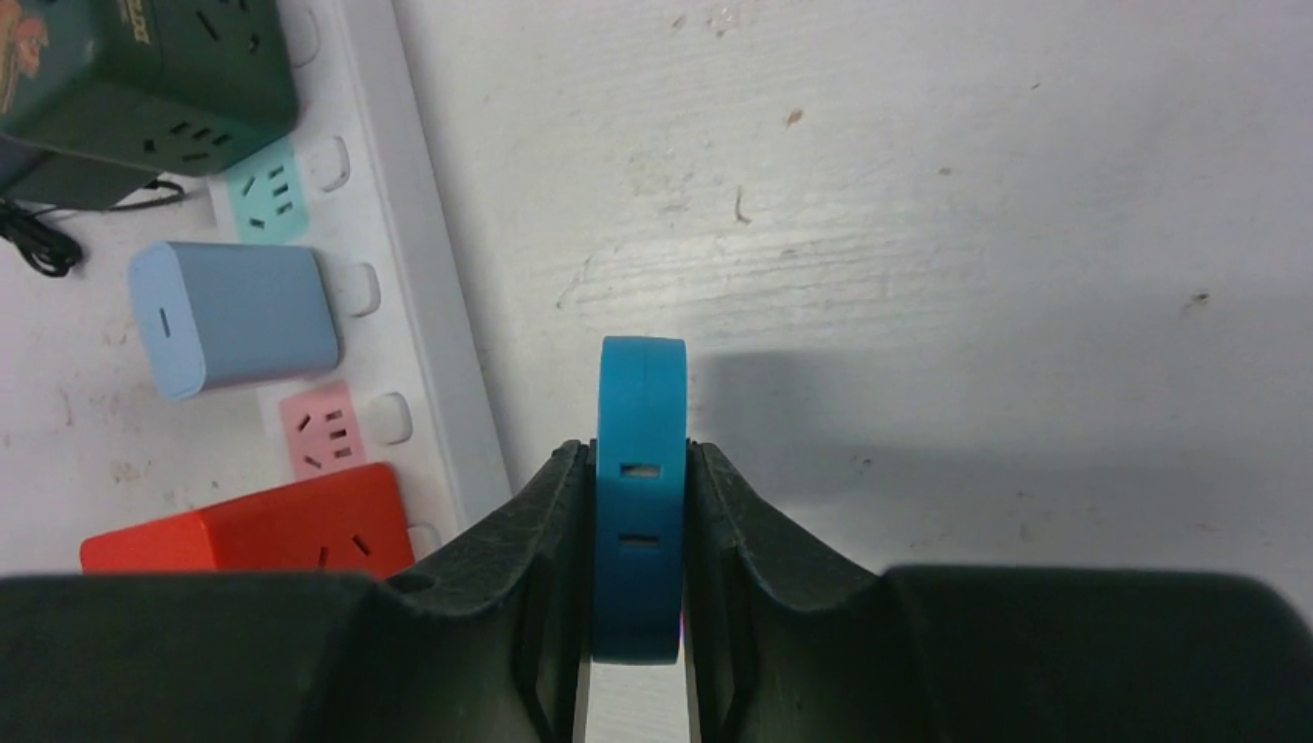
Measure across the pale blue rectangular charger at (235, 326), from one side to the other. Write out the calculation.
True span ≈ 4.0 cm
Edge pixels: (220, 245), (247, 383)
Apparent span = √((247 - 220)² + (383 - 245)²) = 141 px
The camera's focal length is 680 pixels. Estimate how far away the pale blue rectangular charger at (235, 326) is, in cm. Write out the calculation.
Depth = focal length · true span / apparent span = 680 · 4.0 / 141 = 19.3 cm
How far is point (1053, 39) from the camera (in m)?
0.160
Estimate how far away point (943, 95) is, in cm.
17.0
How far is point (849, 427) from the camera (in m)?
0.185
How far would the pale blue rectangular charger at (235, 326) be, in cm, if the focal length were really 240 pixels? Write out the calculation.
Depth = focal length · true span / apparent span = 240 · 4.0 / 141 = 6.8 cm
